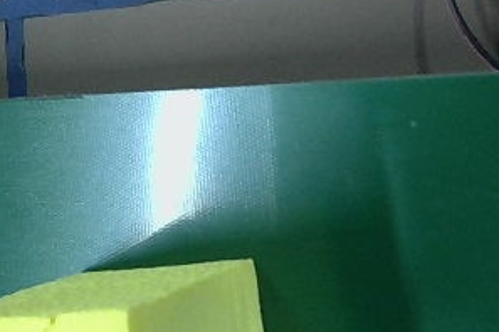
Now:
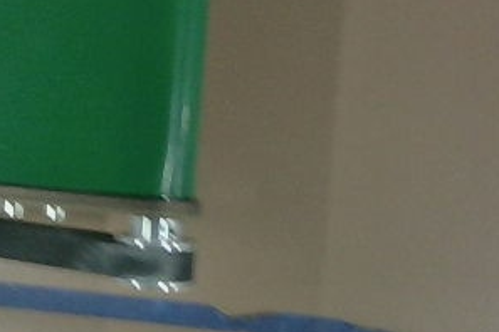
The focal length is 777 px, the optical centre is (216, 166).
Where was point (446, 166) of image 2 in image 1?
out of view
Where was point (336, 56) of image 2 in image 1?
out of view
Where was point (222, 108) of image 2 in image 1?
out of view
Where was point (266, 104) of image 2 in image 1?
out of view
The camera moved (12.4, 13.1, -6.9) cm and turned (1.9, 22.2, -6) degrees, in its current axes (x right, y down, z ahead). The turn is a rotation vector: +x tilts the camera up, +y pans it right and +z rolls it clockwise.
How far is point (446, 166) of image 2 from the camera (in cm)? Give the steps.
Same point in image 1: out of view, so can't triangulate
Depth ≈ 31.1 cm
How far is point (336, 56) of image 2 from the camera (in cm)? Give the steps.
Same point in image 1: out of view, so can't triangulate
Depth ≈ 31.4 cm
